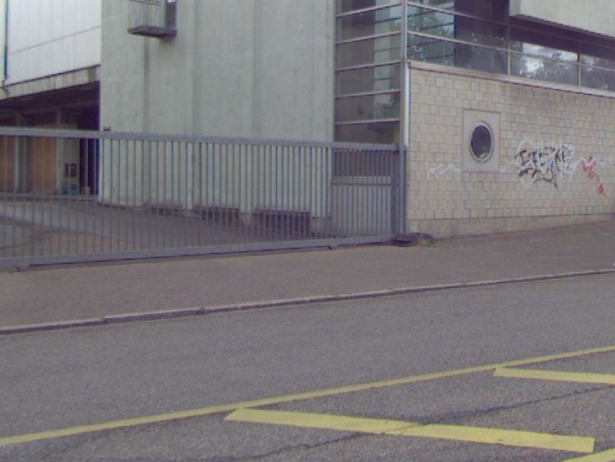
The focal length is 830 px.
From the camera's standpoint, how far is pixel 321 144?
19.1 metres

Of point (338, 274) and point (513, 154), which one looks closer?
point (338, 274)

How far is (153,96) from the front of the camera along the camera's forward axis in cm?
2568

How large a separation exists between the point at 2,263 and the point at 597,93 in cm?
1596

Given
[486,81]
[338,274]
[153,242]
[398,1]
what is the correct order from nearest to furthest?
[338,274]
[153,242]
[398,1]
[486,81]

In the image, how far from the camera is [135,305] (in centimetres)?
970

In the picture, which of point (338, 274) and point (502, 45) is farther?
point (502, 45)

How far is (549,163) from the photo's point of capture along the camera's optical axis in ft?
67.4

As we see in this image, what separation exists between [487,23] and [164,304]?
12540 mm

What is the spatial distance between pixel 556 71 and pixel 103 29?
49.5 feet

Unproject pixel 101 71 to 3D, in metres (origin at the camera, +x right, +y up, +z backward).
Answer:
(-6.73, 5.09, -28.09)

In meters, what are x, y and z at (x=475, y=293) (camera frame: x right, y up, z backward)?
(2.06, -0.74, -10.01)

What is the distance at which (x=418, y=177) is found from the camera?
17.8 meters

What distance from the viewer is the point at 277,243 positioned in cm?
1534

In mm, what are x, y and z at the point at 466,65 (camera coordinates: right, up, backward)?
(3674, 3668, -18597)

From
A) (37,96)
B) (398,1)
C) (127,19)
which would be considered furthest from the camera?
(37,96)

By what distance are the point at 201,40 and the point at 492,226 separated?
989 centimetres

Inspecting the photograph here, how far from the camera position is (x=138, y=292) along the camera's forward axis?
10337mm

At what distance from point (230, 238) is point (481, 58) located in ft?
27.2

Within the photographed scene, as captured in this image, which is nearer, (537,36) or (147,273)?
(147,273)

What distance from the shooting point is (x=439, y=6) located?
58.4 ft

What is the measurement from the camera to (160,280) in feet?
36.5

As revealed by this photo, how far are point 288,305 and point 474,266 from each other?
4121 mm
